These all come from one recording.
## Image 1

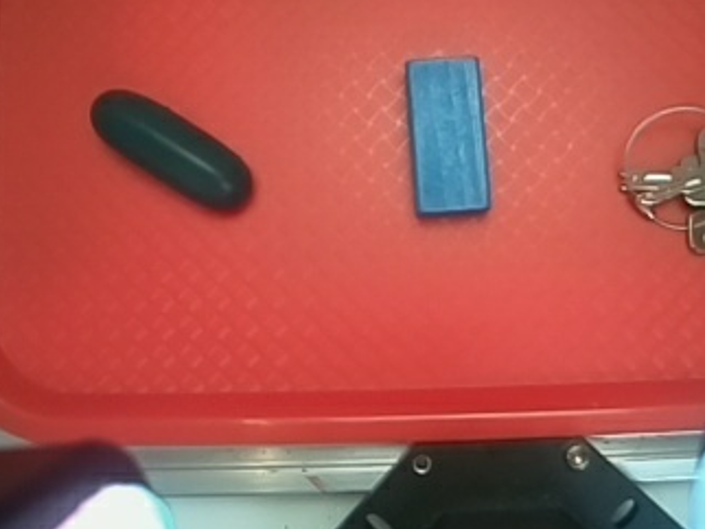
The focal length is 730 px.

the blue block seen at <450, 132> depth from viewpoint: 11.1 inches
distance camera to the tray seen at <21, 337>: 12.2 inches
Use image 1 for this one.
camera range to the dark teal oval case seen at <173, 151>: 11.3 inches
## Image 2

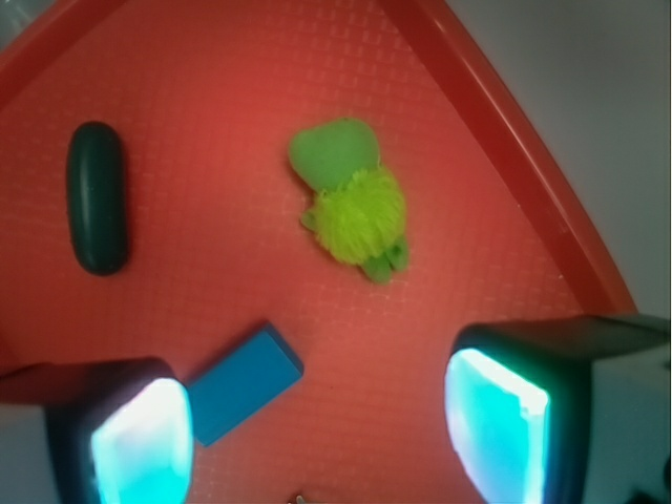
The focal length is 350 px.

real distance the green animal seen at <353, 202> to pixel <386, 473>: 5.6 inches
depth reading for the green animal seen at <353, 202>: 6.0 inches
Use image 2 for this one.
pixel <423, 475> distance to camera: 7.0 inches
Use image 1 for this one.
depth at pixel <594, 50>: 11.3 inches
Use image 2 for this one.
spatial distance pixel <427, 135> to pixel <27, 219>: 8.3 inches
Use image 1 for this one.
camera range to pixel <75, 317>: 12.1 inches
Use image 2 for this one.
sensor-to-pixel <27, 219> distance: 6.7 inches
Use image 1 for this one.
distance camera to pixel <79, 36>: 12.4 inches
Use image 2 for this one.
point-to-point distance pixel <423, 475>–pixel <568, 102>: 8.3 inches
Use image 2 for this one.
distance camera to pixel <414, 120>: 6.8 inches
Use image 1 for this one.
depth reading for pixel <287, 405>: 11.3 inches
